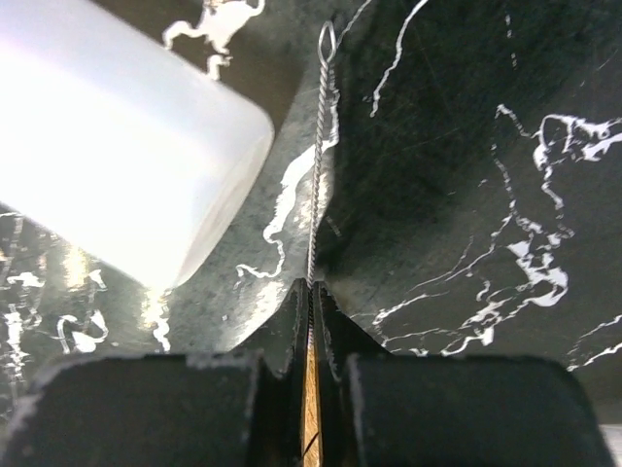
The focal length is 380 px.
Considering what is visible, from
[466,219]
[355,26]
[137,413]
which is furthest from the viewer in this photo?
[466,219]

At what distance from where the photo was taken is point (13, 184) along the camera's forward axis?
0.290 ft

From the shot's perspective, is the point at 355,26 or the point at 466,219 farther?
the point at 466,219

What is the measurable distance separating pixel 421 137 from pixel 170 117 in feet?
0.239

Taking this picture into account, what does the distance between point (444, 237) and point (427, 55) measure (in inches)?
2.36

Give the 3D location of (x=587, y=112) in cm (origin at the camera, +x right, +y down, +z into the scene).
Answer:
(7.5, -3.4, 10.3)

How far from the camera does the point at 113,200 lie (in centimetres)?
8.3

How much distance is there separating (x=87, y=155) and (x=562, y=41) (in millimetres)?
117

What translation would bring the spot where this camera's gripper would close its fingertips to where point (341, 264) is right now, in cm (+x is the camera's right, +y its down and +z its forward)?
(1.2, -0.9, 0.1)

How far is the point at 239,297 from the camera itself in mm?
173

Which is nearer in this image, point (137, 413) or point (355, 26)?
point (137, 413)

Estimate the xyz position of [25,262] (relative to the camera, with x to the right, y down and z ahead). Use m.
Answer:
(-0.150, 0.013, 0.195)

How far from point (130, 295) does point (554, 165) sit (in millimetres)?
188

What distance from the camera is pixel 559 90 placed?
0.102 metres

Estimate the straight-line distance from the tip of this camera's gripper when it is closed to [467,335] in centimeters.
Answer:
6.8

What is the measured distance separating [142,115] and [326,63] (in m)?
0.056

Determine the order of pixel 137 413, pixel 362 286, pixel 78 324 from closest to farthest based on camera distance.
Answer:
pixel 137 413 → pixel 362 286 → pixel 78 324

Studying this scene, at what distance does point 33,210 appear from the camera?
0.305 feet

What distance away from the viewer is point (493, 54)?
0.332ft

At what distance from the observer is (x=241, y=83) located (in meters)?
0.120

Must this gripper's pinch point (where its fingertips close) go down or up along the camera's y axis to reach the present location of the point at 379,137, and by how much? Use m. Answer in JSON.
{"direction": "up", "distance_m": 0.051}

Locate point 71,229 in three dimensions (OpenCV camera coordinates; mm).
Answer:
(-60, -2, 93)

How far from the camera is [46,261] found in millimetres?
191

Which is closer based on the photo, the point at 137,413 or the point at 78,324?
the point at 137,413

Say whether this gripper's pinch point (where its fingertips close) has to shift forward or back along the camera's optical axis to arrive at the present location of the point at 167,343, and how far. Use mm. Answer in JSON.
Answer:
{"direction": "forward", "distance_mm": 56}

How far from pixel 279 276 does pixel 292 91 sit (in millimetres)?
76

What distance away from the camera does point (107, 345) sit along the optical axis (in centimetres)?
22.0
